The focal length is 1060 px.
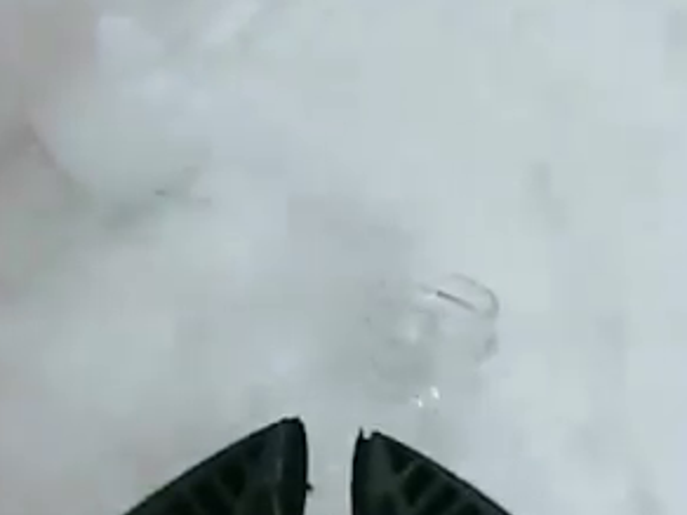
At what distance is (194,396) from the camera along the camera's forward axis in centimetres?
18.3

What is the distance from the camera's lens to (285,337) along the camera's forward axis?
7.02 inches

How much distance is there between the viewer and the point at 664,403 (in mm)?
175

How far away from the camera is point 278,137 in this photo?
169 millimetres

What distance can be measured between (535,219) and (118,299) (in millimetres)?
70

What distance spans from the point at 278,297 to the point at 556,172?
49 millimetres

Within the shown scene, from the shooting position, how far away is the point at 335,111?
0.167m

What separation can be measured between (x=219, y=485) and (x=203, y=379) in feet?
0.193

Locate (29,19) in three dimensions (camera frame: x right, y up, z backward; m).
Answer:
(-0.048, 0.036, -0.168)

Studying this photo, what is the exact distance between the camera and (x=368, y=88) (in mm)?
165

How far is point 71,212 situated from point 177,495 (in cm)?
7.0

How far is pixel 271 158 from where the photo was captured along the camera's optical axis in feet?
0.558

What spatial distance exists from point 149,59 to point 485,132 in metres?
0.053

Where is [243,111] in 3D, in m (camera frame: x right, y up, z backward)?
(-0.016, 0.023, -0.169)

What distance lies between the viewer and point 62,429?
0.188 metres

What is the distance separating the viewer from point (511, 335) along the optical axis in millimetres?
174

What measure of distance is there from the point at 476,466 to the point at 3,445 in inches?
3.32

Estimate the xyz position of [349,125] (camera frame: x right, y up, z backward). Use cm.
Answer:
(0.1, 2.0, -16.7)
